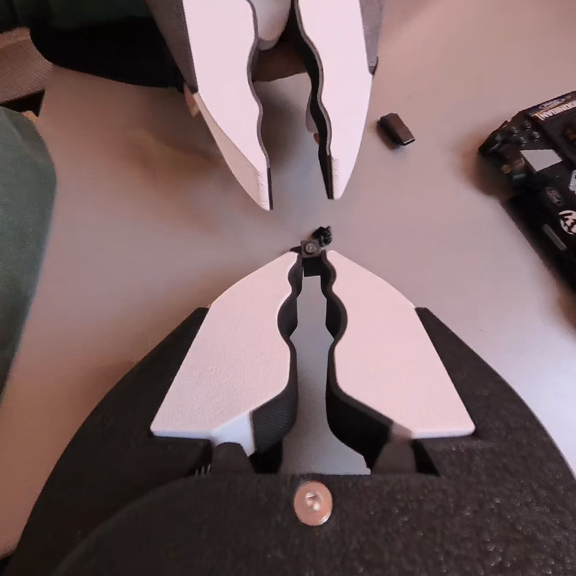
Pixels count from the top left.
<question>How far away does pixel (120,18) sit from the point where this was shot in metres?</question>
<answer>0.258 m</answer>
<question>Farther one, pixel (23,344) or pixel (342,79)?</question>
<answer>pixel (23,344)</answer>
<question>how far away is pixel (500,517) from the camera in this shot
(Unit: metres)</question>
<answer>0.047 m</answer>
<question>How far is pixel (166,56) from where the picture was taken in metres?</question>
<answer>0.256 m</answer>
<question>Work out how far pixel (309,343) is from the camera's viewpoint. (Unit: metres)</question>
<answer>0.180 m</answer>
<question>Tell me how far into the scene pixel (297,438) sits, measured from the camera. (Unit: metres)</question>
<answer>0.166 m</answer>
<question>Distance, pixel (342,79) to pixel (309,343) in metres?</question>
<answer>0.129 m</answer>
